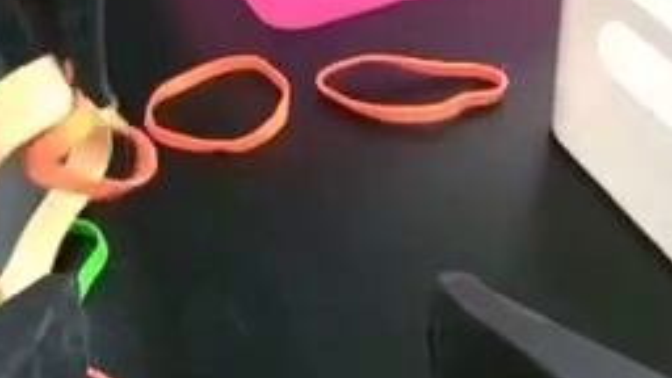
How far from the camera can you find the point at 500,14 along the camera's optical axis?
0.415 metres

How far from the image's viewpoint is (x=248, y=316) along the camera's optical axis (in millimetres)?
284

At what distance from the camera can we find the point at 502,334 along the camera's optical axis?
0.301 ft

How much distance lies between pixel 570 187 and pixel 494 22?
0.110 m

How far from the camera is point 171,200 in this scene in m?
0.321

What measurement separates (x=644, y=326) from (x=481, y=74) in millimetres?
131

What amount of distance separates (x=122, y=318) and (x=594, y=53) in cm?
18.2

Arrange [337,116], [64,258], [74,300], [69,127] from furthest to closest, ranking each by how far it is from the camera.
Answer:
[337,116]
[64,258]
[69,127]
[74,300]

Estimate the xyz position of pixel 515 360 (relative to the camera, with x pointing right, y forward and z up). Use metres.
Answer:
(0.017, 0.088, -0.017)

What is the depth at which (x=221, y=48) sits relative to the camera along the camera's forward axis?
15.43 inches

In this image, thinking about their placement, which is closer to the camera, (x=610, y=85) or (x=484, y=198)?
(x=610, y=85)

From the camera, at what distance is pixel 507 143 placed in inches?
13.73

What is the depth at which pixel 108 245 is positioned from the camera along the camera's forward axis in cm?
30.4

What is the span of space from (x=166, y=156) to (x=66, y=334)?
25.1cm

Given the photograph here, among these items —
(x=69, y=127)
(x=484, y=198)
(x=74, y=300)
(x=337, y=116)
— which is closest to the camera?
(x=74, y=300)

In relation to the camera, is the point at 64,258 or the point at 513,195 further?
the point at 513,195

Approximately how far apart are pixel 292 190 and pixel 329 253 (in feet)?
0.113

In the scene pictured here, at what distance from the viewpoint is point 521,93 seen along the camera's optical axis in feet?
1.221

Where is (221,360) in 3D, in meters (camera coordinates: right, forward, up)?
(-0.037, 0.270, -0.054)

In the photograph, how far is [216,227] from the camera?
0.312 meters

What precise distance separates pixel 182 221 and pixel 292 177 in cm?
4.7

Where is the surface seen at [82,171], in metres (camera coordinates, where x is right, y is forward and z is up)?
(-0.063, 0.205, 0.004)
